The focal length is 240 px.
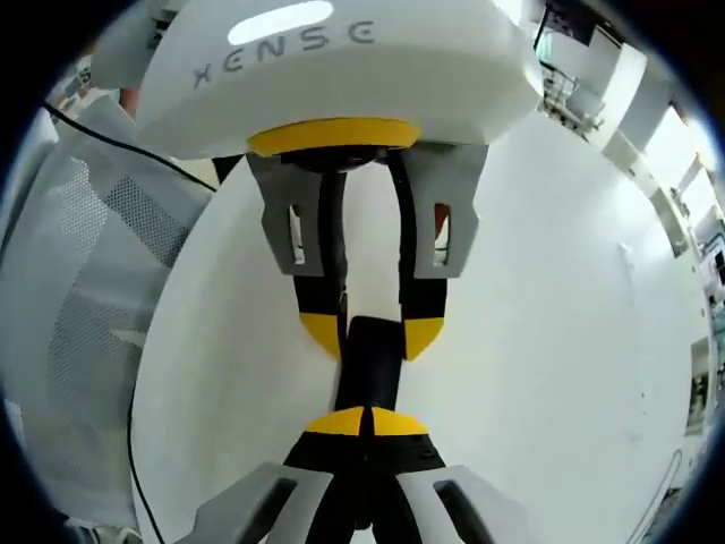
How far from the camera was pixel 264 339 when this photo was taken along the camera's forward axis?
0.533ft

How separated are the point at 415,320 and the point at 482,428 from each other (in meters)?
0.107

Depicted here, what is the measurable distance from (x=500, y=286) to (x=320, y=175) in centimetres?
16.8

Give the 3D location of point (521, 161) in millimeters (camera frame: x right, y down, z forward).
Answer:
(223, -184, 251)

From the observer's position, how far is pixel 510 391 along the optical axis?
14.7 cm

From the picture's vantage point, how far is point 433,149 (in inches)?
2.75

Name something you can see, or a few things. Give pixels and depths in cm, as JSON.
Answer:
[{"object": "remote", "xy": [372, 374], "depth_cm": 13.6}]

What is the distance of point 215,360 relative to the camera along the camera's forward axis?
155 millimetres

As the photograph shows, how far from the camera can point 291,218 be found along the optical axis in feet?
0.315

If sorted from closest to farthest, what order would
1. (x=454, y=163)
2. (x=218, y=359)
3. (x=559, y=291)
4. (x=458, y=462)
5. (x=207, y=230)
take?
(x=454, y=163)
(x=458, y=462)
(x=218, y=359)
(x=559, y=291)
(x=207, y=230)

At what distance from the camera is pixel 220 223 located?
20.4 cm

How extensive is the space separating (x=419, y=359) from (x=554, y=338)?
130mm

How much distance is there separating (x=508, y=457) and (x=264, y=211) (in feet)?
0.740

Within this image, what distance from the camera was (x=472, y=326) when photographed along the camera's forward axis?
0.166 metres

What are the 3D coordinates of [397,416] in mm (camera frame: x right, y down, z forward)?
(14, 55, 94)

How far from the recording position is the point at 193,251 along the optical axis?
0.193 meters

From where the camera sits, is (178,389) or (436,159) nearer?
(436,159)

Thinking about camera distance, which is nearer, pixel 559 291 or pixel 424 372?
pixel 424 372
